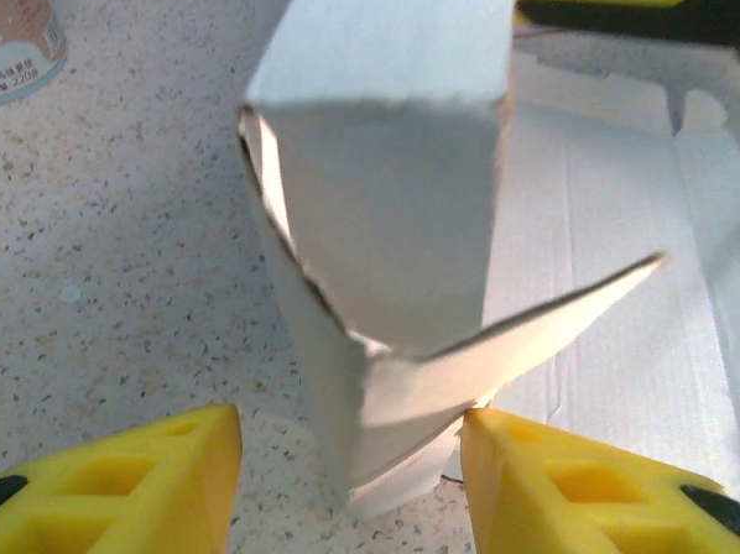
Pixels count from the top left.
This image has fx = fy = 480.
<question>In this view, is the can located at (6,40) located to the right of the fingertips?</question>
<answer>Nope.</answer>
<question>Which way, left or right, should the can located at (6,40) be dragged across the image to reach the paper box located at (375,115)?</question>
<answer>Right.</answer>
